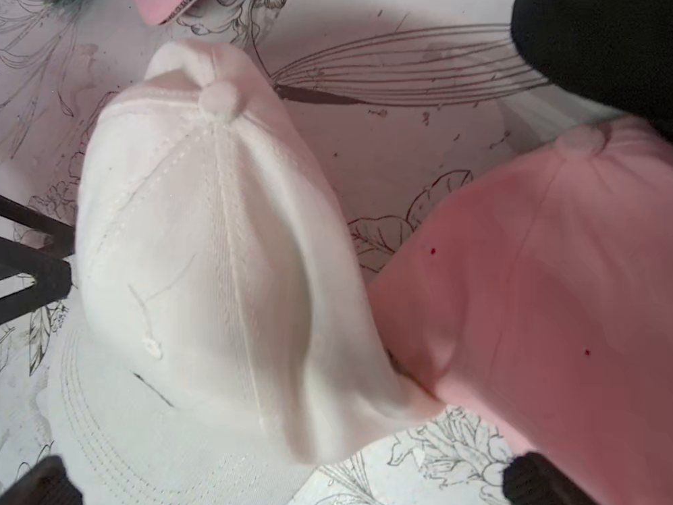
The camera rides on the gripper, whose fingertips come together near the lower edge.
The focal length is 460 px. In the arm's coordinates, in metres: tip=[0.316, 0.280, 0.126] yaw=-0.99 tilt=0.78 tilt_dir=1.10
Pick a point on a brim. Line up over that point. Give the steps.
Brim: at (180, 491)
Spot straight below the gripper: (361, 434)
Offset right in the picture ≈ -0.125 m
Offset up in the picture ≈ -0.053 m
Picture right, in the arm's axes = (cos(yaw), sin(yaw)) = (cos(-0.99), sin(-0.99)) = (0.549, -0.836)
Picture up, in the arm's axes = (-sin(yaw), cos(yaw)) = (0.836, 0.549)
Move = offset right × picture right + offset up × picture up = -0.125 × (0.549, -0.836) + (-0.053) × (0.836, 0.549) = (-0.113, 0.075) m
Goal = tip + move = (0.316, 0.280) + (-0.113, 0.075) = (0.203, 0.355) m
Length of the move = √((-0.113)² + 0.075²) = 0.136 m
Lined up before the move (within 0.02 m)? 0.136 ≥ 0.02, so no
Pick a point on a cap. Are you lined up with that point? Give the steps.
Cap: at (225, 379)
Spot straight below the gripper: (361, 434)
Offset right in the picture ≈ -0.031 m
Offset up in the picture ≈ 0.016 m
Picture right, in the arm's axes = (cos(yaw), sin(yaw)) = (cos(-0.99), sin(-0.99)) = (0.549, -0.836)
Picture up, in the arm's axes = (-sin(yaw), cos(yaw)) = (0.836, 0.549)
Move = offset right × picture right + offset up × picture up = -0.031 × (0.549, -0.836) + 0.016 × (0.836, 0.549) = (-0.004, 0.035) m
Goal = tip + move = (0.316, 0.280) + (-0.004, 0.035) = (0.312, 0.315) m
Length of the move = √((-0.004)² + 0.035²) = 0.035 m
Lined up (within 0.02 m)? 0.035 ≥ 0.02, so no
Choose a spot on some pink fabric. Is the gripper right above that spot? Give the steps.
Pink fabric: at (590, 303)
Spot straight below the gripper: (361, 434)
Offset right in the picture ≈ 0.068 m
Offset up in the picture ≈ 0.037 m
Picture right, in the arm's axes = (cos(yaw), sin(yaw)) = (cos(-0.99), sin(-0.99)) = (0.549, -0.836)
Picture up, in the arm's axes = (-sin(yaw), cos(yaw)) = (0.836, 0.549)
Move = offset right × picture right + offset up × picture up = 0.068 × (0.549, -0.836) + 0.037 × (0.836, 0.549) = (0.068, -0.037) m
Goal = tip + move = (0.316, 0.280) + (0.068, -0.037) = (0.384, 0.243) m
Length of the move = √(0.068² + (-0.037)²) = 0.077 m
Lined up (within 0.02 m)? 0.077 ≥ 0.02, so no
